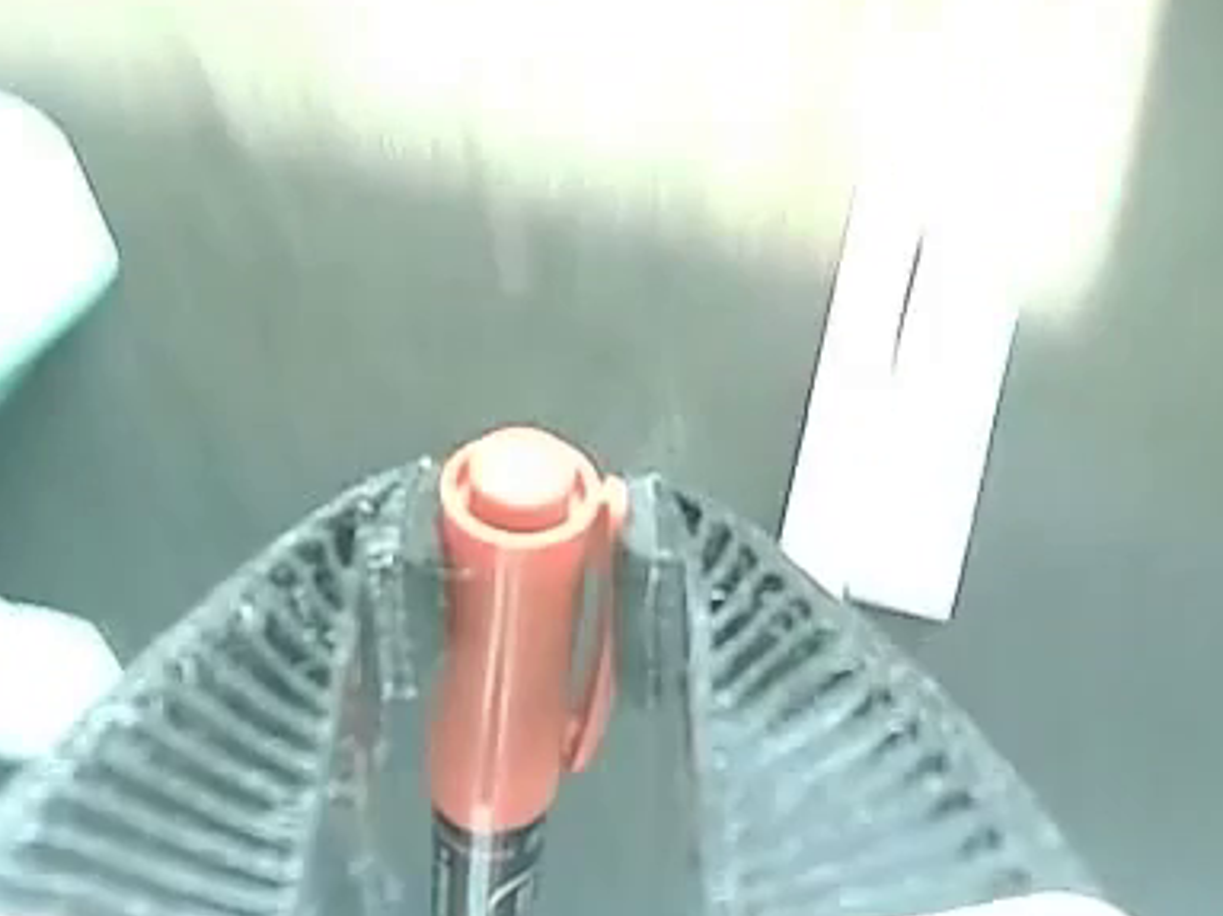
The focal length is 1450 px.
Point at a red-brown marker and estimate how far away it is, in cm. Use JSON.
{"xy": [531, 518], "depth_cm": 13.1}
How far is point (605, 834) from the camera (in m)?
0.26
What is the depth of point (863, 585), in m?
0.28
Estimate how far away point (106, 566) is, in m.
0.27
